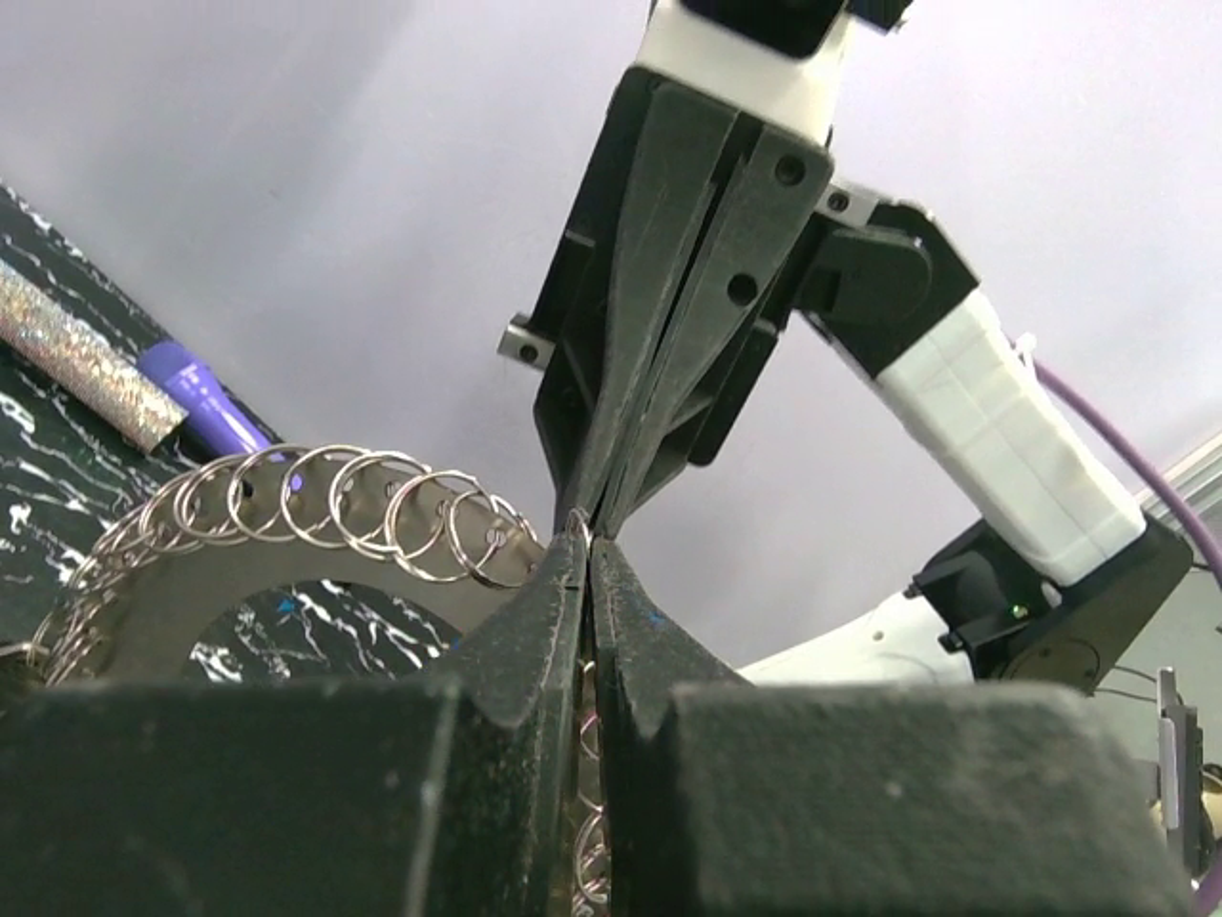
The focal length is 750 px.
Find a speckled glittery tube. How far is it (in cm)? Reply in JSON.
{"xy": [58, 342], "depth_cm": 49.2}
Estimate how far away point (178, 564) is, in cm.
14.9
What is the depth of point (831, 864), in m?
0.03
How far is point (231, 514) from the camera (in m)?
0.15
